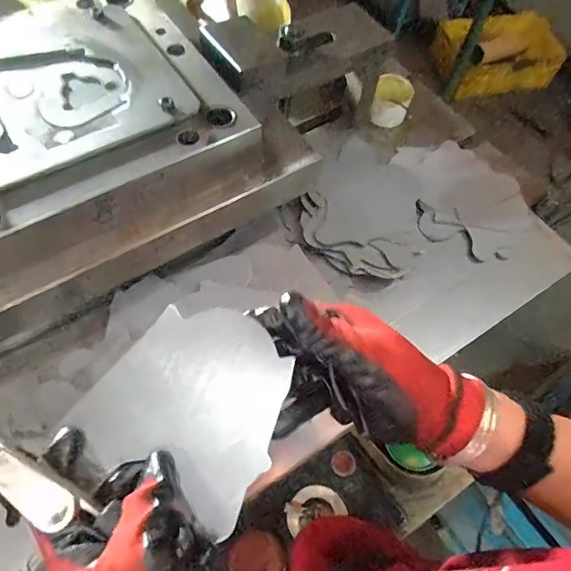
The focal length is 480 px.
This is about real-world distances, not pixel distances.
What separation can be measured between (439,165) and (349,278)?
0.256m

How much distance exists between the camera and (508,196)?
25.40 inches

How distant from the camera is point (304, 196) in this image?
60.9cm

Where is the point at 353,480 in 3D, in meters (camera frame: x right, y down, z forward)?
(0.081, 0.232, 0.569)

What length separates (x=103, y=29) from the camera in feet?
1.661

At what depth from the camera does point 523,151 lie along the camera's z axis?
1377 millimetres

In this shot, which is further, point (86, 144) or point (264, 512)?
point (264, 512)

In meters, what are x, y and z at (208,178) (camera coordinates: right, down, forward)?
(-0.075, -0.105, 0.469)

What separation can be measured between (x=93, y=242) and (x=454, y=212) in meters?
0.470

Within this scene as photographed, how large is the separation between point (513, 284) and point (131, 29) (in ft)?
1.824

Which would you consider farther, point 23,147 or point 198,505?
point 23,147

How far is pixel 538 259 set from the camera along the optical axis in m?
0.641

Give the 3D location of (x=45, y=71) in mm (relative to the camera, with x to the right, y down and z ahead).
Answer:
(-238, -213, 477)

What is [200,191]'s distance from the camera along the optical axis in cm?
47.1

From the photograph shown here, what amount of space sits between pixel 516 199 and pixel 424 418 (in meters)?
0.468

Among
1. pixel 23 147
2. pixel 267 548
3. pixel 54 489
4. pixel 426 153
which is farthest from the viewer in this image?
pixel 426 153

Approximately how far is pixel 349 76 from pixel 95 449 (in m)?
0.600

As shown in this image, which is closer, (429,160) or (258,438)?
(258,438)

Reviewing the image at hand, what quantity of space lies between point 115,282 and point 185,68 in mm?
247

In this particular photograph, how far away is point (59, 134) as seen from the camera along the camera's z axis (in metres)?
0.438

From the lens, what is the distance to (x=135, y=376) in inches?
12.83

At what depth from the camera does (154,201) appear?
452mm

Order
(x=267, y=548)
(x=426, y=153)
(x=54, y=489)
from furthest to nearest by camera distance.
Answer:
1. (x=426, y=153)
2. (x=267, y=548)
3. (x=54, y=489)
